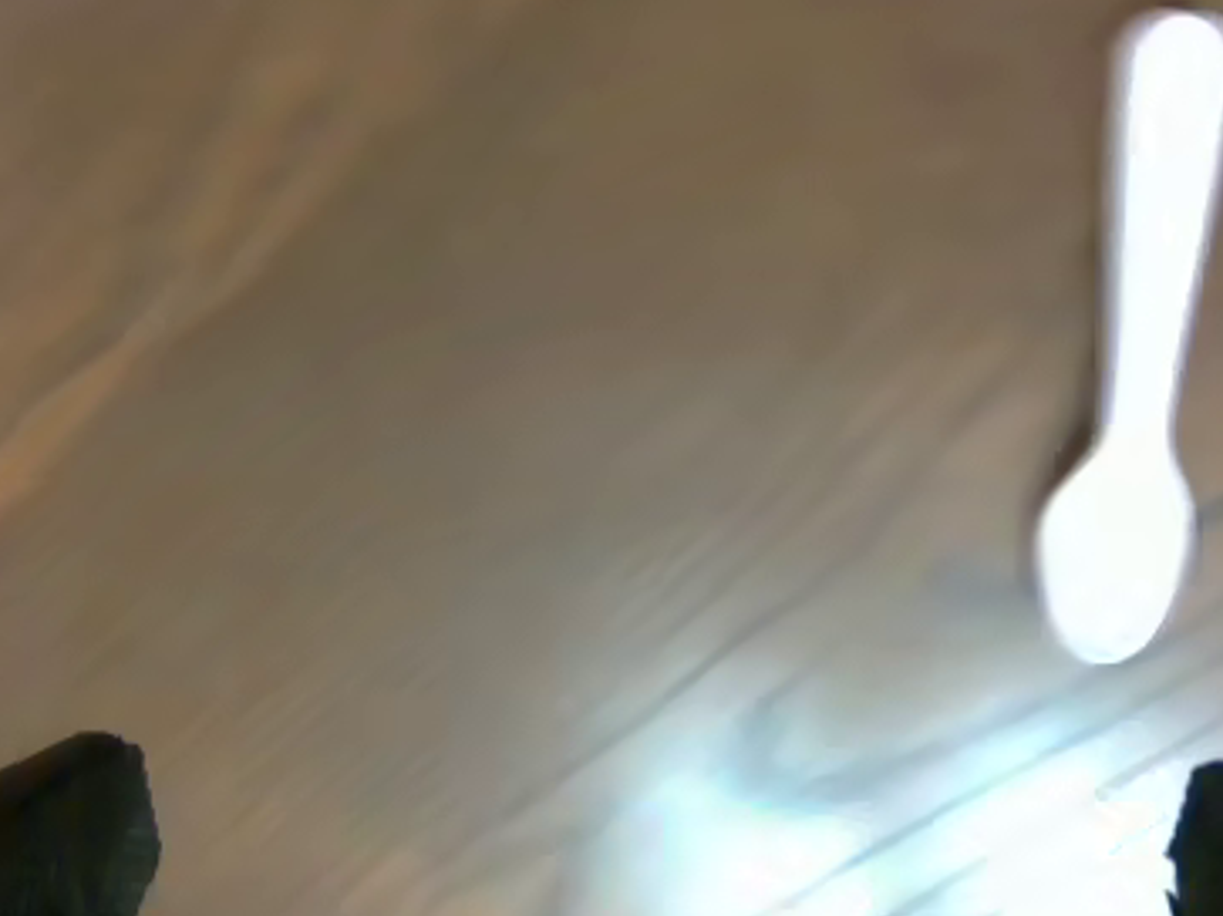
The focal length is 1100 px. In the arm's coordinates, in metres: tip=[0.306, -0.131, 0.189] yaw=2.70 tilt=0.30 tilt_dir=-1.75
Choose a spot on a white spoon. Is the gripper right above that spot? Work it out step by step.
White spoon: pixel (1116, 523)
Where the gripper would land: (717, 461)
Gap right in the image ≈ 0.103 m
Gap up in the image ≈ -0.014 m
Image right, in the arm's axes = (cos(yaw), sin(yaw)) = (cos(2.70), sin(2.70)) = (-0.904, 0.427)
Image up, in the arm's axes = (-sin(yaw), cos(yaw)) = (-0.427, -0.904)
Move = gap right × image right + gap up × image up = 0.103 × (-0.904, 0.427) + (-0.014) × (-0.427, -0.904) = (-0.087, 0.057) m
New position = tip + move = (0.306, -0.131) + (-0.087, 0.057) = (0.219, -0.074) m
Length of the move = √((-0.087)² + 0.057²) = 0.104 m
Lined up (within 0.02 m)? 0.104 ≥ 0.02, so no
